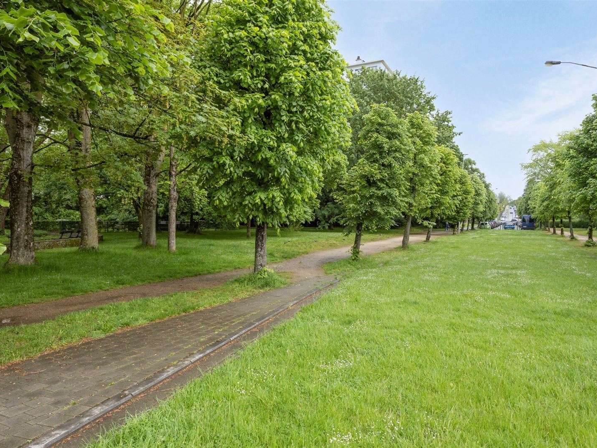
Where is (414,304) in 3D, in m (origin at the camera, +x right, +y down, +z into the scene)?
(2.62, 1.82, 7.28)

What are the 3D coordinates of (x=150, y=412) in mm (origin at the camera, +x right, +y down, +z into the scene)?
(-1485, 1888, 3189)

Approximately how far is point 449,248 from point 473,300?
16689mm

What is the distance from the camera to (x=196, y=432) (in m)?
2.84

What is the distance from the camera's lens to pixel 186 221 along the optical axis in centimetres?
3615

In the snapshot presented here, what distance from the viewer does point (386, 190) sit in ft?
50.2

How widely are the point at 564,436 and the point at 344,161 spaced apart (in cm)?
1528

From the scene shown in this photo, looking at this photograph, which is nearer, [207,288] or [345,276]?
[207,288]

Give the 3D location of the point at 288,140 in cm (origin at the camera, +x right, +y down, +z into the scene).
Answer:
(-29, -242, 923)

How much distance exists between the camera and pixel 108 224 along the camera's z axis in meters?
35.6

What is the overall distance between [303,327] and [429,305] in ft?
10.5

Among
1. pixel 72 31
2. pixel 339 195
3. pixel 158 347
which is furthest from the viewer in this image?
pixel 339 195

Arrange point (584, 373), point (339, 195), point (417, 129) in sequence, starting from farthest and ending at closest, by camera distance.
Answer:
point (417, 129) > point (339, 195) > point (584, 373)

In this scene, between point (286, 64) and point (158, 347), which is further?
point (286, 64)

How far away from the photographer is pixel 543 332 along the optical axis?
213 inches

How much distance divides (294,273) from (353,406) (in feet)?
31.2

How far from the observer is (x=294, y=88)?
856 cm

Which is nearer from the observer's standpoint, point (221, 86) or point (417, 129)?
point (221, 86)

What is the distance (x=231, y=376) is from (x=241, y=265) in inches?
401

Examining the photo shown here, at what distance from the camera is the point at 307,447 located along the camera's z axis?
2678mm

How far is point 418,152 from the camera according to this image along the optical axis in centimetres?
2241

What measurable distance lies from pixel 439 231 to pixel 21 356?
54725mm

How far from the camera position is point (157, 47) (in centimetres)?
578
